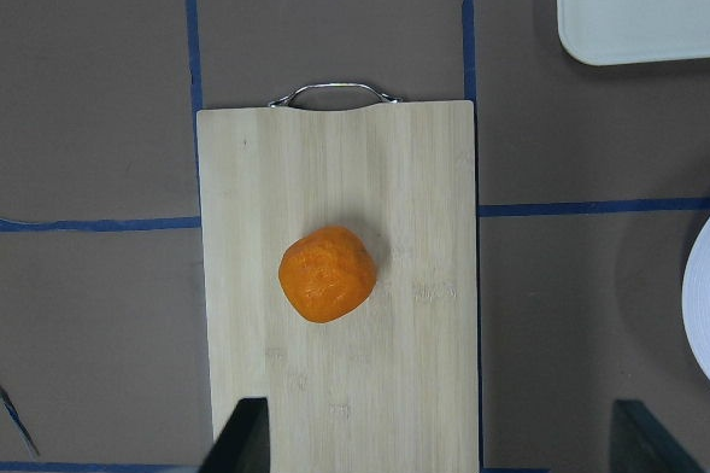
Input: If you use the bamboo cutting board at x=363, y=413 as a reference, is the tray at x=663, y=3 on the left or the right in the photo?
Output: right
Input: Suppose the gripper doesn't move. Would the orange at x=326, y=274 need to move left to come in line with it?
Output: No.
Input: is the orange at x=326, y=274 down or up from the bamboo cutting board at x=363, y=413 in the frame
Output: up
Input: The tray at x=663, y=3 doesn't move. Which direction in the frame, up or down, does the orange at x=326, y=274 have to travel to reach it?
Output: up
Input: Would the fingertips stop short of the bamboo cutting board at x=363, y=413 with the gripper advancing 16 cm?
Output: Yes.
